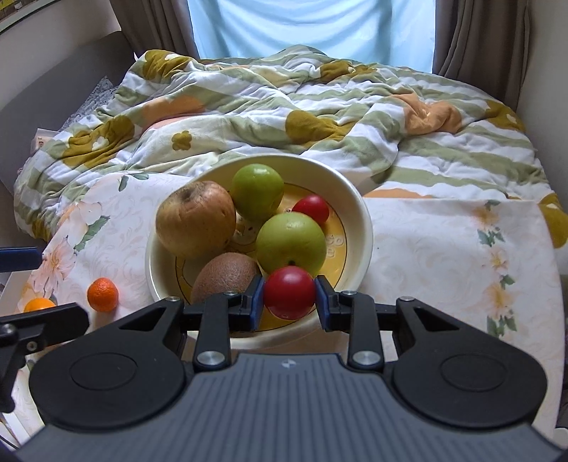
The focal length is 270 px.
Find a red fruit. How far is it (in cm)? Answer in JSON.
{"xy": [290, 288], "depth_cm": 12.4}
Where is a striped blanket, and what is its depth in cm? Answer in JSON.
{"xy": [403, 132], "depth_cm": 60.6}
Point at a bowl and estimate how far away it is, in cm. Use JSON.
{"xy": [348, 230], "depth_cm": 22.8}
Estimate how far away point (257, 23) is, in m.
1.131
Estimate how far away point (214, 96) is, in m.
0.780
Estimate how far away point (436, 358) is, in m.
0.051
